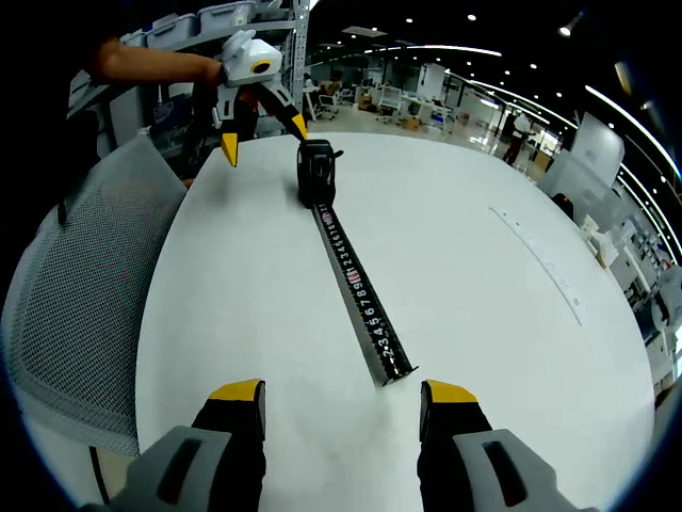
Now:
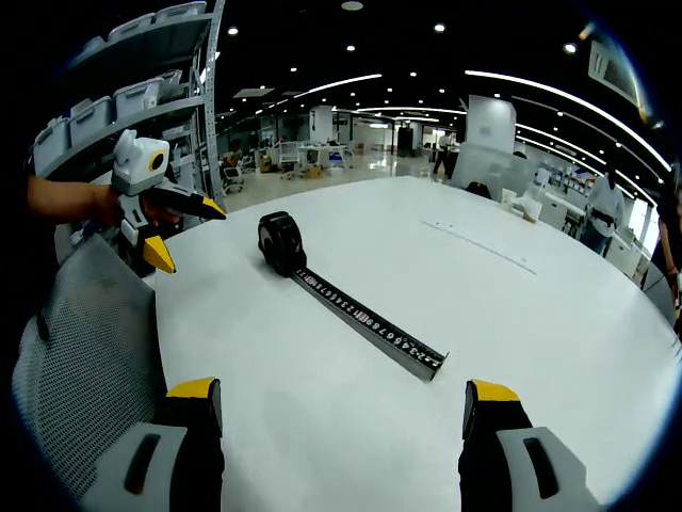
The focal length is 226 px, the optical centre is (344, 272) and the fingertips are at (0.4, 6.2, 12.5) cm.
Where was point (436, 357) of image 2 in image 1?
[403, 364]
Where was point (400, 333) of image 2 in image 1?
[381, 313]
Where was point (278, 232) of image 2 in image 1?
[310, 158]
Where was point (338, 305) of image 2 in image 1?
[337, 254]
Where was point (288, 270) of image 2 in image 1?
[311, 200]
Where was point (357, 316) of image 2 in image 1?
[349, 273]
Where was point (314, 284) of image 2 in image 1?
[328, 223]
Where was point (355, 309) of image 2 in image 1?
[351, 265]
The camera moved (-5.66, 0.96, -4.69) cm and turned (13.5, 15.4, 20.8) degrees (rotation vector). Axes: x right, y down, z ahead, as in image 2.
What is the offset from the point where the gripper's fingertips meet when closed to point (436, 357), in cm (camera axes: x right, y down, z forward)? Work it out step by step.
In image 1: (403, 364)
Lens distortion: too large to triangulate
Depth by eye ≈ 19.5 cm
Right of the camera ≈ 8.9 cm
Down from the camera ≈ 8.3 cm
Offset = (right, down, depth) − fingertips = (8.9, 8.3, 19.5) − (0.4, 6.2, 12.5) = (8.5, 2.1, 7.0) cm
Is that point where the fingertips would close? no
